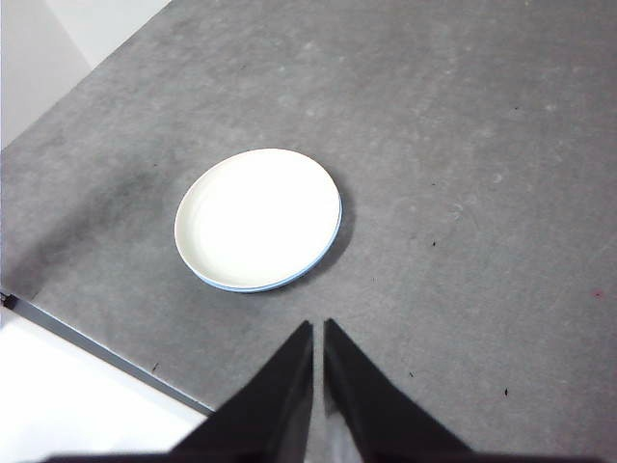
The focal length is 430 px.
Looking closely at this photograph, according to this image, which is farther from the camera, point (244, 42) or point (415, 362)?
point (244, 42)

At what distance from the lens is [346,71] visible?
2.280 feet

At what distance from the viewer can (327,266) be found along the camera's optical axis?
493 mm

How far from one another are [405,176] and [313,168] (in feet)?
0.378

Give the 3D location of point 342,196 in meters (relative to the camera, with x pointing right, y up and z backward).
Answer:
(0.033, 0.043, -0.550)

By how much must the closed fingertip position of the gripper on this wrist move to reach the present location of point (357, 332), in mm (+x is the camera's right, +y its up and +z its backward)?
(40, -74, -318)

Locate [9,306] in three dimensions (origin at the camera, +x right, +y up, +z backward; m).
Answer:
(-0.397, -0.099, -0.564)

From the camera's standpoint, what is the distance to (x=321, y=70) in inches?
27.98

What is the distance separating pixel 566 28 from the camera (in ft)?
2.109

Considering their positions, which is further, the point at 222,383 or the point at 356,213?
the point at 356,213

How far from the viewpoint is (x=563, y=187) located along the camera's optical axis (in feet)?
1.599

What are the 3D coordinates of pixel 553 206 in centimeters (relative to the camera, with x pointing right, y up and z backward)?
(25.9, 2.5, -47.6)

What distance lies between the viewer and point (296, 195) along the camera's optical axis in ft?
1.803

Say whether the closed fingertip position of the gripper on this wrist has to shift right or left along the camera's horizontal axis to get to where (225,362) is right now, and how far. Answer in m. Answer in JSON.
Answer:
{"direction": "left", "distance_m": 0.096}

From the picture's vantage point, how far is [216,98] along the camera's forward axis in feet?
2.386

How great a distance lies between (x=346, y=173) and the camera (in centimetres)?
57.0

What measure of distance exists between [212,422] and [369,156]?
52.7 cm

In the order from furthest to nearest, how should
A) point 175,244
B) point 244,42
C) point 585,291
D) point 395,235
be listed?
1. point 244,42
2. point 175,244
3. point 395,235
4. point 585,291

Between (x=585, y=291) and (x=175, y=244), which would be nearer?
(x=585, y=291)

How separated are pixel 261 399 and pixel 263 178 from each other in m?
0.510

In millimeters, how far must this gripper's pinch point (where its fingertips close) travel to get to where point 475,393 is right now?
319

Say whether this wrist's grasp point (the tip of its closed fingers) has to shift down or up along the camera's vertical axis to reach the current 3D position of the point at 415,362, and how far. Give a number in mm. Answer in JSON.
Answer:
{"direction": "down", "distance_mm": 95}

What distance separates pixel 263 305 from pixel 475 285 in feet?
0.742

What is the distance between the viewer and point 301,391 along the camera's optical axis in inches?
3.64

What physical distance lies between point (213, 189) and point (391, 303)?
28.4 cm

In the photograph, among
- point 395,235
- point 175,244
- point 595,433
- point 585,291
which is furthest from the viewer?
point 175,244

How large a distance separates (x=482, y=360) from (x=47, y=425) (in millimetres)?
444
